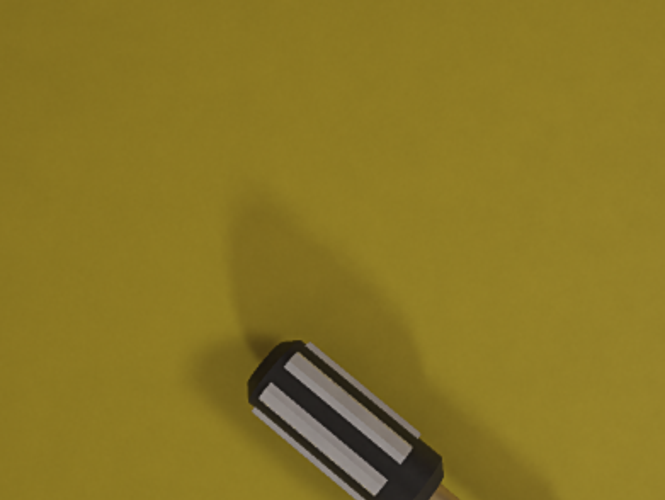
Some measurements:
If I'm looking through this camera, how far away is the screwdriver at (392, 468), in inches?
Answer:
Roughly 7.2 inches.
From the camera's point of view, is the spot at (82, 145) more than 20 inches away?
Answer:
Nope.
4.6 inches — is the spot at (142, 26) closer than that to the camera?
Answer:
Nope.
At what distance from the camera does the spot at (213, 240) appear, in inches?
Answer:
Roughly 8.4 inches.
Please compute the straight-line distance between the spot at (213, 240) and the screwdriver at (392, 468). [inches]
Answer:
Roughly 2.8 inches.
Tell me the distance from the viewpoint to the spot at (470, 48). [inches]
Answer:
Roughly 8.2 inches.
how far is the spot at (470, 48) from the spot at (517, 62) in real life
[inches]
Answer:
Roughly 0.5 inches.
